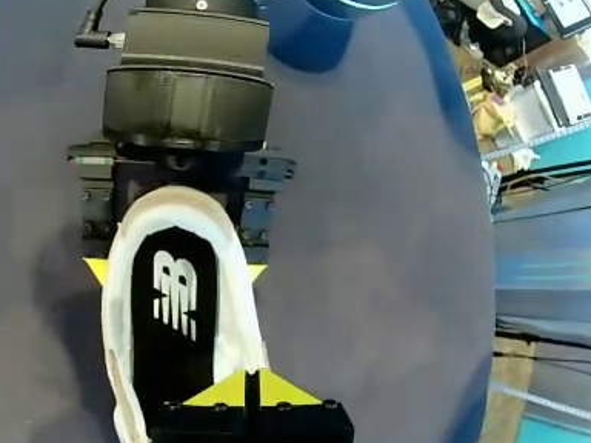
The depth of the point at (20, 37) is 20.1 centimeters.
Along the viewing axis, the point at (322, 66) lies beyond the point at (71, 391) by 13.2 centimeters.
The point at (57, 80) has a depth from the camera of 21.5 centimeters.
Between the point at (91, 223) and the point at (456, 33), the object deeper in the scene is the point at (456, 33).
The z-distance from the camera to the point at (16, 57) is 19.8 centimeters.
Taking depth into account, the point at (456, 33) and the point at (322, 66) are 202.4 centimeters apart.
